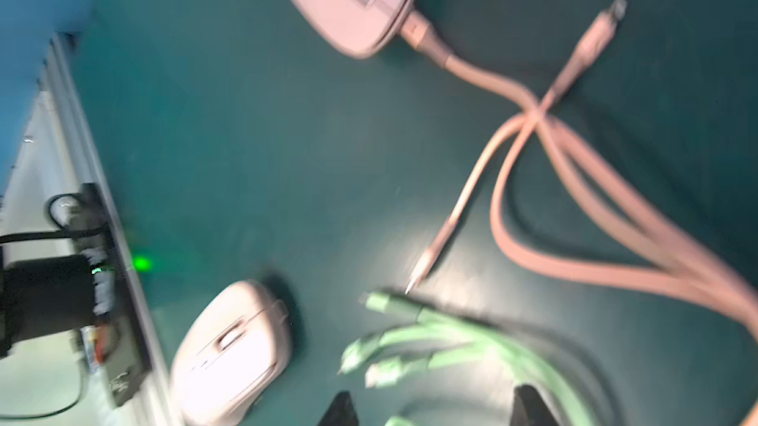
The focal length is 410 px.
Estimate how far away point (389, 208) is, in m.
0.213
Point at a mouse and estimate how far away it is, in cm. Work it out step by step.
Position in the image: (235, 349)
Opposite edges: (182, 413), (276, 299)
Size in the image = sqrt((276 - 182)**2 + (413 - 299)**2) = 148 px
True size ~ 9.0 cm
Depth = focal length * true size / size in the image = 410 * 9.0 / 148 = 24.9 cm
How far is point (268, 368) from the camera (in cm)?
23.5
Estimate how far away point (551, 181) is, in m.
0.168
